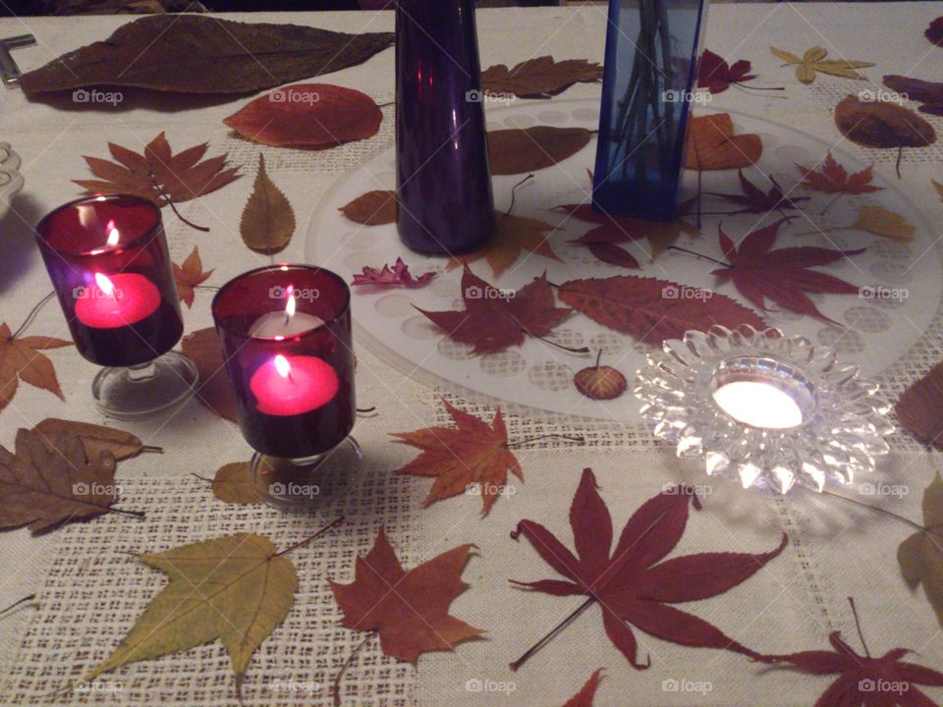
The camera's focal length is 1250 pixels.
- What's the z-distance of the red maple leaf at pixel (640, 571) from the camera, in centimetres? Format: JSON
- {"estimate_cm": 48.3}
- Depth of the spot at pixel (198, 450) from the viewer, in centimetres? Format: JSON
- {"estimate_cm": 53.7}
- Between the red glass candle holder at pixel (292, 379) and the dried autumn leaf at pixel (206, 56), what's closest to the camera? Format: JSON
- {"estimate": "red glass candle holder"}
